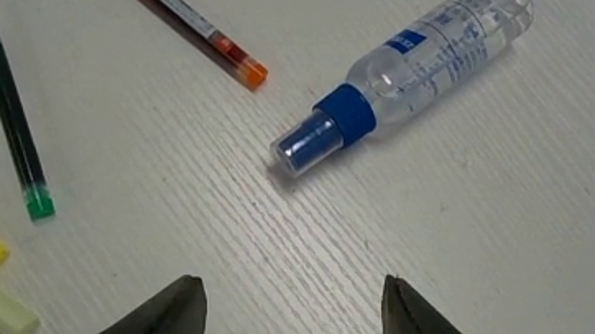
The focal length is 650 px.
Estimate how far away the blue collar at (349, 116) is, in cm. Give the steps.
Actual size: about 2.2 cm
Endpoints: (332, 91), (363, 135)
Apparent size = sqrt((363 - 332)^2 + (135 - 91)^2) = 54 px
Distance = focal length * actual size / apparent size = 650 * 2.2 / 54 = 26.5 cm
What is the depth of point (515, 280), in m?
0.28
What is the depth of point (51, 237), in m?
0.25
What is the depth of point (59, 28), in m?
0.27
